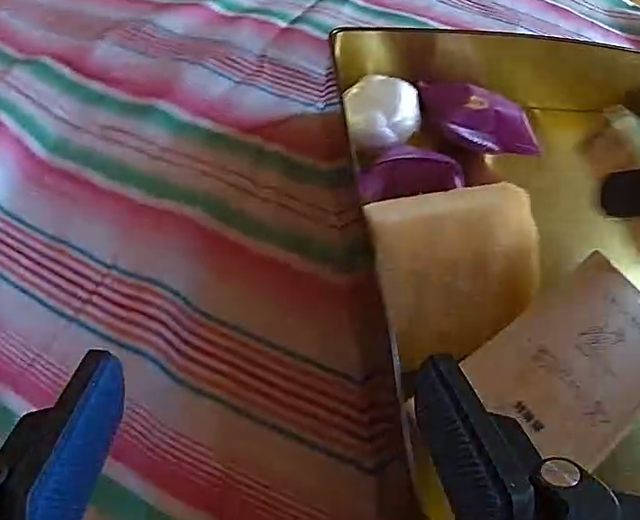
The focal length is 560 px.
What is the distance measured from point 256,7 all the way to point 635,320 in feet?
1.091

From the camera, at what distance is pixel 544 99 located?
32.3cm

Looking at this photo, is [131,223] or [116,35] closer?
[131,223]

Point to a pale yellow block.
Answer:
(451,267)

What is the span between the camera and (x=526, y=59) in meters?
0.300

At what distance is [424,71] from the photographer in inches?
11.80

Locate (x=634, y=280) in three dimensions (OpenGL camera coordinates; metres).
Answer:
(0.161, -0.013, -0.251)

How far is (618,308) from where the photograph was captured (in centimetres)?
16.9

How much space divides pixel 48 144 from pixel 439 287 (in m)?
0.219

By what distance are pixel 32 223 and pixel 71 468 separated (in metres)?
0.188

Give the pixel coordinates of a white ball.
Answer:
(381,111)

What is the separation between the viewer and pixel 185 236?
0.802 ft

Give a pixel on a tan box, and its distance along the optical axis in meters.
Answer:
(578, 376), 0.154 meters

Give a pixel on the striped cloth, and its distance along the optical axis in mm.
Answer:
(90, 123), 287 mm

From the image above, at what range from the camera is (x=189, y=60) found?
0.328m

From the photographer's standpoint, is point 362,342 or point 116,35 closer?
point 362,342

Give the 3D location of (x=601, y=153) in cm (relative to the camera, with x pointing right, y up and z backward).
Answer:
(16.8, 5.9, -29.4)

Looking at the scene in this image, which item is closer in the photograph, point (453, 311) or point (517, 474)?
point (517, 474)

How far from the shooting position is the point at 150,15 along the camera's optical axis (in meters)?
0.363

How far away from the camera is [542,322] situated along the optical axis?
6.50 inches

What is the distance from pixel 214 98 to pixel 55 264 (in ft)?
0.452
